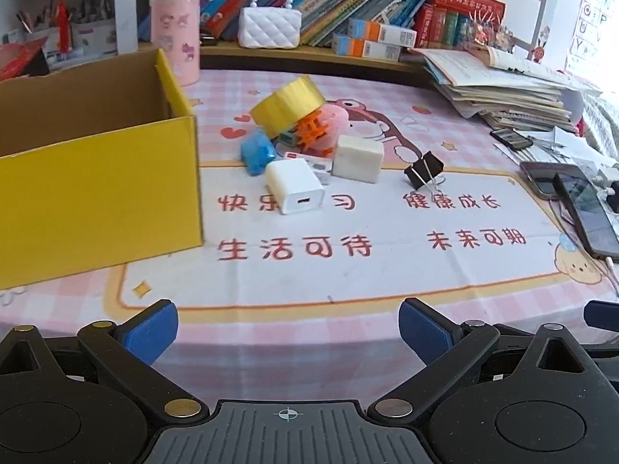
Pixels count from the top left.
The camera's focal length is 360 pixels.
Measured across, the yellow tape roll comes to 1.7 in.
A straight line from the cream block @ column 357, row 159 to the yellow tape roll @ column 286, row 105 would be 3.9 in long.
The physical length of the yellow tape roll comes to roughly 3.3 in.
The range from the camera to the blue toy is 14.9 in.
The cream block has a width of 2.2 in.
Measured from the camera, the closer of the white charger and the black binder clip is the white charger.
